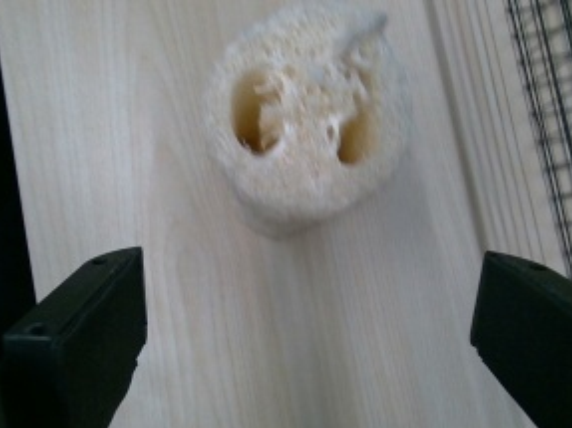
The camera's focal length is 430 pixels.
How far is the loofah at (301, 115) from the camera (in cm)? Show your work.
Real size ≈ 6.0 cm
Edges: (209, 146), (406, 81)
Apparent size = √((406 - 209)² + (146 - 81)²) = 207 px
Depth = focal length × real size / apparent size = 430 × 6.0 / 207 = 12.5 cm
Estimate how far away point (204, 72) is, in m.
0.206
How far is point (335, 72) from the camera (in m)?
0.123
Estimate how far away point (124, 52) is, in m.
0.207
